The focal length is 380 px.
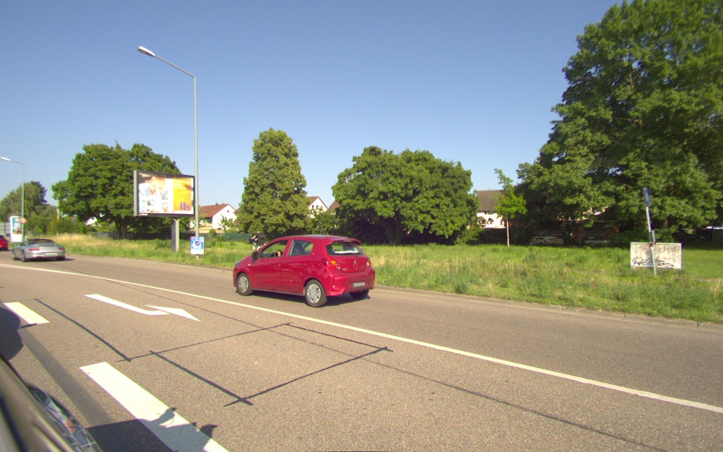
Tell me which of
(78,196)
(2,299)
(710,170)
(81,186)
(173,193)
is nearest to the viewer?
(2,299)

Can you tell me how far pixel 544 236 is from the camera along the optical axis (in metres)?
42.4

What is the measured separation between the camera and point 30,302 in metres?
8.32

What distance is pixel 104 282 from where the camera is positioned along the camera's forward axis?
12.0m

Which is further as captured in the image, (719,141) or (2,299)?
(719,141)

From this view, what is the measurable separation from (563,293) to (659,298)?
1772mm

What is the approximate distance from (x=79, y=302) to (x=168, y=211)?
59.0 feet

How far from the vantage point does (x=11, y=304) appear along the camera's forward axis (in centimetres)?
810

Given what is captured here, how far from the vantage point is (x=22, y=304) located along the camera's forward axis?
8.09m

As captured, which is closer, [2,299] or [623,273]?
[2,299]

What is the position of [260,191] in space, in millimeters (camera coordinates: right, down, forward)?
(-12295, -4200, 48126)

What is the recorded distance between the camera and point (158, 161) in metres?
58.4

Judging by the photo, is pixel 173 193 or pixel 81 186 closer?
pixel 173 193

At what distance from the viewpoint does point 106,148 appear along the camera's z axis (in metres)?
58.9

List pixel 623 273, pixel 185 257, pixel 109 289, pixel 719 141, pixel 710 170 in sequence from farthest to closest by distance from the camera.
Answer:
1. pixel 710 170
2. pixel 719 141
3. pixel 185 257
4. pixel 623 273
5. pixel 109 289

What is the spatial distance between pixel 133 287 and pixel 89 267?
9397 mm

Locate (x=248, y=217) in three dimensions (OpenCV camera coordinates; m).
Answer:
(-13.85, -0.90, 48.29)

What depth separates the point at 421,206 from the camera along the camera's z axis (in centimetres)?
3605

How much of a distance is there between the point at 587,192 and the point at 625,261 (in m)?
16.6

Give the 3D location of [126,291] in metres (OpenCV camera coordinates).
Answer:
(-6.08, 1.71, 9.95)

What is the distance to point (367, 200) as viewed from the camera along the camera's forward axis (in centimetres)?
3717

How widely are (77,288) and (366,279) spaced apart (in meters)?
8.89

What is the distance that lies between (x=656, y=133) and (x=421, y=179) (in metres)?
18.6
